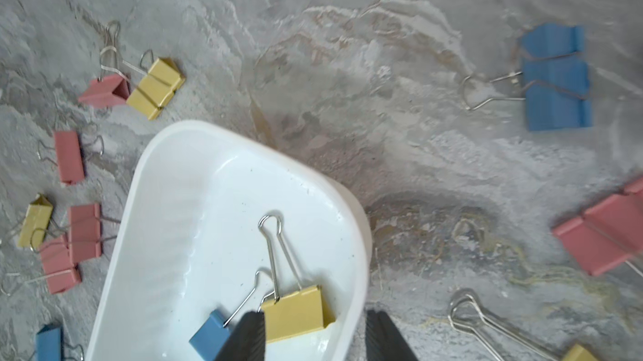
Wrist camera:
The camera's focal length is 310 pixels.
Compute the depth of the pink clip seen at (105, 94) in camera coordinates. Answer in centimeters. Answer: Approx. 30.2 cm.
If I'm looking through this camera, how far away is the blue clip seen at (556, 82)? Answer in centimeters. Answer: Approx. 16.2 cm.
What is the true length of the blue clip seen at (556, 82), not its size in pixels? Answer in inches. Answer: Approx. 2.1 in.
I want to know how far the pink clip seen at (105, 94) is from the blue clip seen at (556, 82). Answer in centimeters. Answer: Approx. 36.4 cm.
